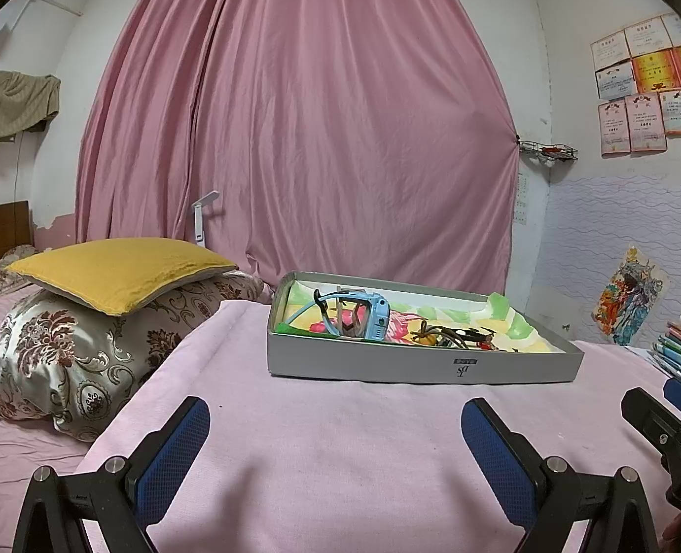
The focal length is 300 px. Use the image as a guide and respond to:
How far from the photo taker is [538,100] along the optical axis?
123.6cm

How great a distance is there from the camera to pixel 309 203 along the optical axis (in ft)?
4.59

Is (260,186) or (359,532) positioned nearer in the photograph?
(359,532)

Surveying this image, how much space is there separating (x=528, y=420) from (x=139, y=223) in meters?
1.78

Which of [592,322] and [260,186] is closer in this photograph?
[592,322]

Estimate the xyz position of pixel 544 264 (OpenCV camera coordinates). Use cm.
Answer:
(108.7, -9.6, 136.1)

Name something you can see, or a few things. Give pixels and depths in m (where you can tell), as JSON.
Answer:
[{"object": "patterned pillow", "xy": [75, 361]}, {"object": "pink curtain", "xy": [302, 144], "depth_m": 1.344}, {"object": "yellow cushion", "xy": [119, 269], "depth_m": 0.454}, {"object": "blue watch", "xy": [371, 316], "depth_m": 0.264}, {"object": "shallow grey box", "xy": [420, 368], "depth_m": 0.234}]

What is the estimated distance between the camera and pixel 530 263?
1433 mm

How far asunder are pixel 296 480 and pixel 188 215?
149.1 centimetres

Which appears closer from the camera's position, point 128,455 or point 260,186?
point 128,455

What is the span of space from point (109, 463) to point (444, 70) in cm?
167.1

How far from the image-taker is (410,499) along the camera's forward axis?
0.405 ft

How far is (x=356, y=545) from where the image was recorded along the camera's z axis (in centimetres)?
9.4

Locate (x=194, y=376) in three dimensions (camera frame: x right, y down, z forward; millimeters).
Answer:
(-113, 75, 204)

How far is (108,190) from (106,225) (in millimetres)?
210

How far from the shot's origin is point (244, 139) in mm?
1327

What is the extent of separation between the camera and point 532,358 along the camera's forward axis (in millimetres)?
244

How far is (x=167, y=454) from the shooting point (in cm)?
6.6
